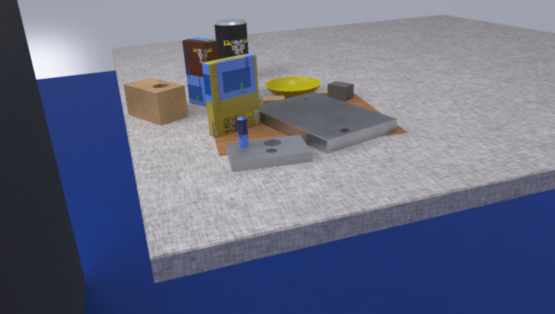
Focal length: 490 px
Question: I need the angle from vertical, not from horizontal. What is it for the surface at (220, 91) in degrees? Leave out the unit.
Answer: 0

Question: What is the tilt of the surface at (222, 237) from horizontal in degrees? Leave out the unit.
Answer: 1

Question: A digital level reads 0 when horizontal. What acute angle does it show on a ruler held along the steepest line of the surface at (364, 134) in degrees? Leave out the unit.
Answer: 90

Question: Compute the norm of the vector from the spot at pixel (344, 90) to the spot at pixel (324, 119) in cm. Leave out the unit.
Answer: 15.7

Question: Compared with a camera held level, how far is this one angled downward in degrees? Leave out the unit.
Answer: 23

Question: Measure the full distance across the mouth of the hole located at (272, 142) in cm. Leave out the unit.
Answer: 2.5

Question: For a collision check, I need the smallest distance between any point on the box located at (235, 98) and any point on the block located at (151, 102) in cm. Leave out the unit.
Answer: 10.1

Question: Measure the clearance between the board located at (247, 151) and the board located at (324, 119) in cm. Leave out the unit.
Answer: 0.6

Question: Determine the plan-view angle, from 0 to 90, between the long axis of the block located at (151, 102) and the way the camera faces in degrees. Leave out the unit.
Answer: 46

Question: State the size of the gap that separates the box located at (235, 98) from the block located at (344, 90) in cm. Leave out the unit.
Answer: 17.4

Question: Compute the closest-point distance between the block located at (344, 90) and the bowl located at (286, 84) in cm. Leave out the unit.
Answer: 1.6

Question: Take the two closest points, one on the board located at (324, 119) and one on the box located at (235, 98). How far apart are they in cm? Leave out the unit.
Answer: 0.4

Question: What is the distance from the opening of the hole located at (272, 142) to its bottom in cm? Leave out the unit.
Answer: 0.8

